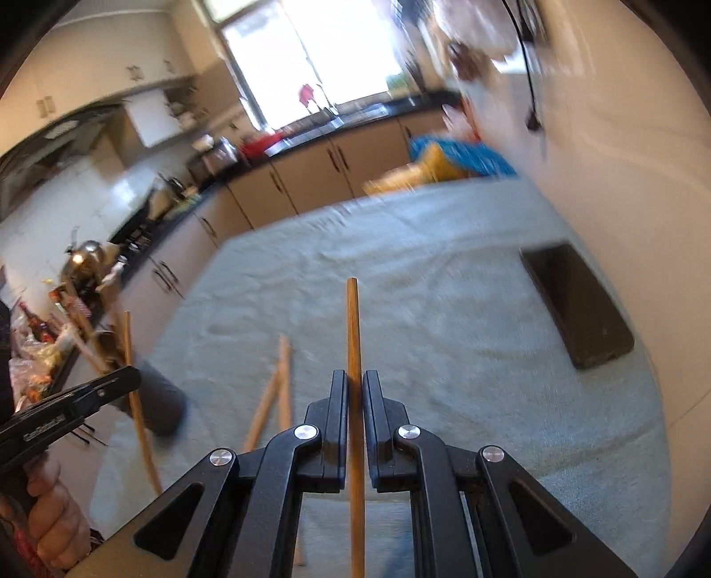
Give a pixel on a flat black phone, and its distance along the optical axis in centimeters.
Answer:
(578, 303), 20.0 centimeters

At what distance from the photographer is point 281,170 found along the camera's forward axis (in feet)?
4.537

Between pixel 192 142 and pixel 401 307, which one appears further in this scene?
pixel 192 142

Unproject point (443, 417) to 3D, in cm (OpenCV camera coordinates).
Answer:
(7.3, 8.8, 19.5)

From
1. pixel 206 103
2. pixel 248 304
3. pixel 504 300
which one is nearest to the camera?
pixel 504 300

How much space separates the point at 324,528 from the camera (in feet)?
0.510

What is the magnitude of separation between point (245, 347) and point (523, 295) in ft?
1.100

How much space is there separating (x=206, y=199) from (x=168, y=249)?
419 mm

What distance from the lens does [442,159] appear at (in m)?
0.709

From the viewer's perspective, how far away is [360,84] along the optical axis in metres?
1.434

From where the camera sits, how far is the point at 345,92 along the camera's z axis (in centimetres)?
149.5

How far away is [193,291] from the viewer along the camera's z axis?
515mm

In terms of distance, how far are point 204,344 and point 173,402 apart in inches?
4.57

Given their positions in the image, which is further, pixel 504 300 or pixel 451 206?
pixel 451 206

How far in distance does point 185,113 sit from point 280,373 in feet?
7.442

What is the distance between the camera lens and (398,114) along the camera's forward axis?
107.9 centimetres

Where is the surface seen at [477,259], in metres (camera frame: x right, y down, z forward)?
(0.153, -0.057, 0.302)

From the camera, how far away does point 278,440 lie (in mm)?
73
